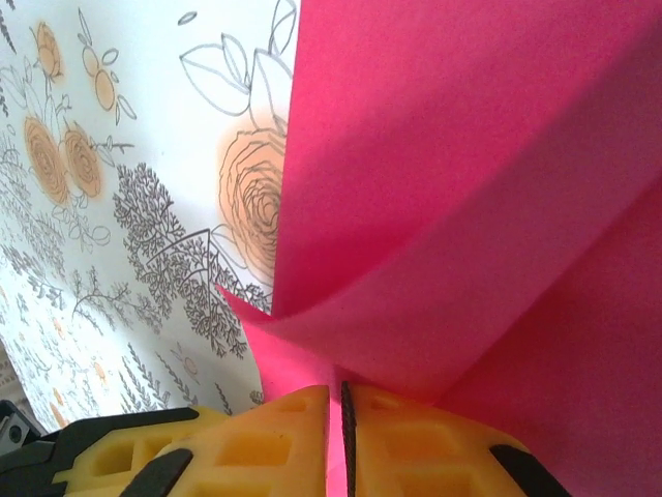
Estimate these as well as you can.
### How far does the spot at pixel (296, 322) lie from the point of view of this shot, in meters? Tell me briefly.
The distance from the camera to the spot at pixel (296, 322) is 0.099 meters.

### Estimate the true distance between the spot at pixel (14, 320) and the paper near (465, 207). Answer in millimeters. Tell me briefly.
The spot at pixel (14, 320) and the paper near (465, 207) are 444 millimeters apart.

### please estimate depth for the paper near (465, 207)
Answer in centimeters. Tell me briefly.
Along the camera's viewing axis, the paper near (465, 207) is 6.4 centimeters out.

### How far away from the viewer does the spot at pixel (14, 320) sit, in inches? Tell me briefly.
From the lens, the spot at pixel (14, 320) is about 14.5 inches away.

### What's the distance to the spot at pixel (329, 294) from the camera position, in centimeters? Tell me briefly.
The camera sees the spot at pixel (329, 294) at a depth of 9.0 centimeters.

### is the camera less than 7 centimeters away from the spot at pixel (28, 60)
no

